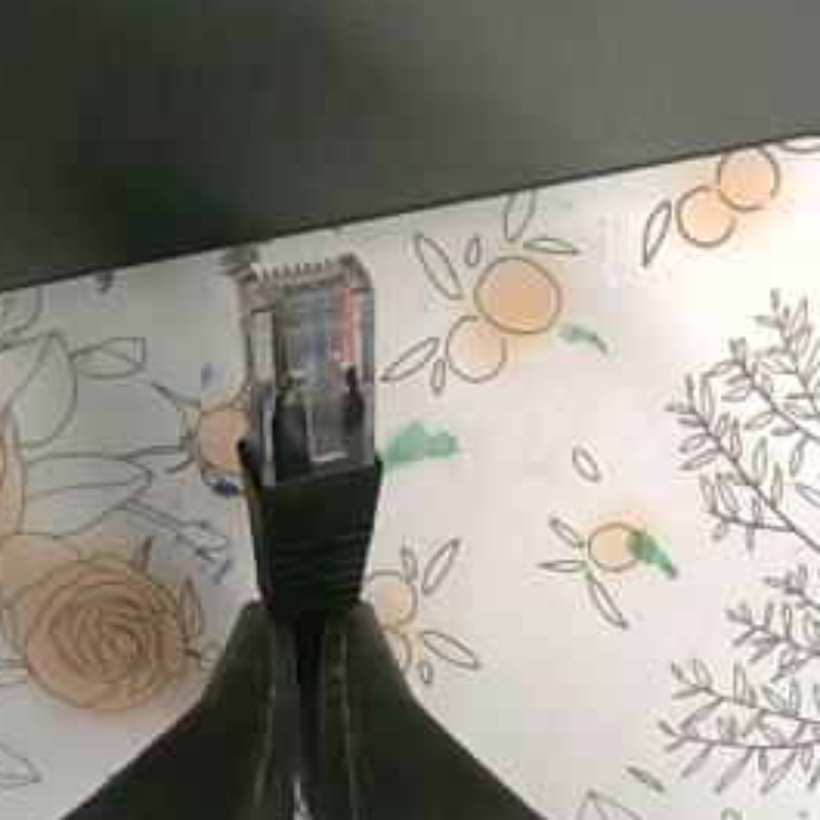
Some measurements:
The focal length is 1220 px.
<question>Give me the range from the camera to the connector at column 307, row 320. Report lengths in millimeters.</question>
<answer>roughly 114 mm</answer>
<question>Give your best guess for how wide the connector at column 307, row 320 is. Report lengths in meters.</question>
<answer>roughly 0.013 m</answer>
